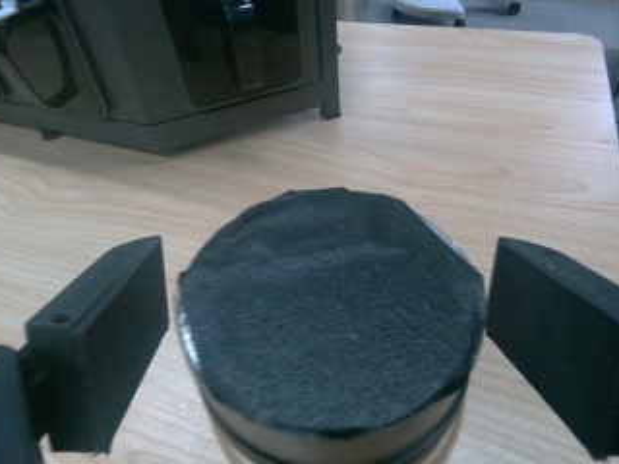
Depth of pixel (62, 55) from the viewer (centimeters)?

21.7 centimeters from the camera.

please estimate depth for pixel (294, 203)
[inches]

Pixel (294, 203) sits about 4.4 inches away.

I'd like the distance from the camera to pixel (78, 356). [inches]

Looks like 2.3 inches.

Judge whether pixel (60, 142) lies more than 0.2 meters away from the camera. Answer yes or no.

yes

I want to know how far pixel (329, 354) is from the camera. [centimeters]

Roughly 7.9 centimeters.

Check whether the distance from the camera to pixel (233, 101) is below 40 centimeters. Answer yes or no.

yes

